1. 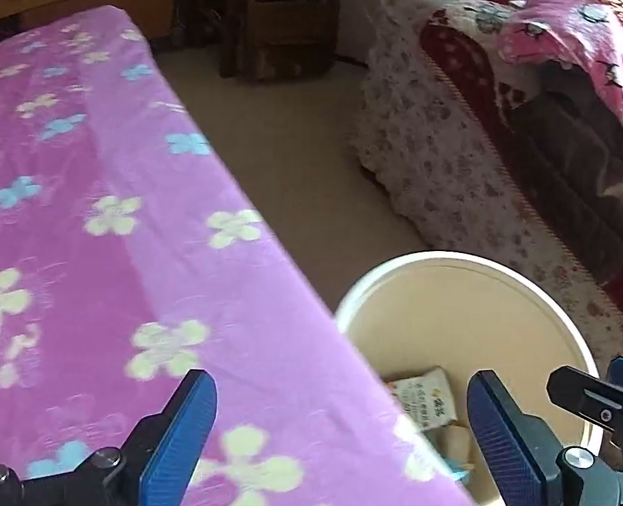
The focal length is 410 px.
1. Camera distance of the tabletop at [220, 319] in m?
About 0.208m.
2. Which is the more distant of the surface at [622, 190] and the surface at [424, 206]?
The surface at [424, 206].
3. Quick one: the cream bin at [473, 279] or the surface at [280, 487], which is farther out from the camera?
The cream bin at [473, 279].
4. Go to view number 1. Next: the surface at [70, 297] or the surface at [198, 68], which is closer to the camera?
The surface at [70, 297].
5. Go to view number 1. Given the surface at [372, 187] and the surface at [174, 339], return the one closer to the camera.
The surface at [174, 339].
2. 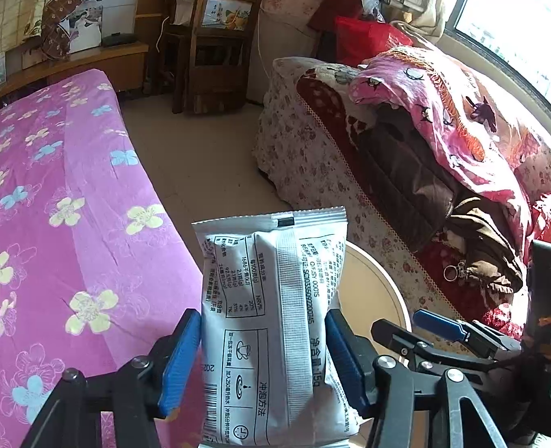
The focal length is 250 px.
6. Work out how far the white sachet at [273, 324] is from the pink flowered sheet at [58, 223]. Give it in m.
About 0.206m.
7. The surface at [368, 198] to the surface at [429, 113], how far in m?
About 0.248m.
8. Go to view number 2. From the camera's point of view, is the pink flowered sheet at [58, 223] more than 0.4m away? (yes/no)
No.
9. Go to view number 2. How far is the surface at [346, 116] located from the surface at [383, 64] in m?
About 0.173m.
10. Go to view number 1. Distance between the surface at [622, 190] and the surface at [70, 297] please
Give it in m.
About 0.620m.
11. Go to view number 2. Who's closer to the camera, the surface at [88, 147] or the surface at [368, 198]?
The surface at [88, 147].
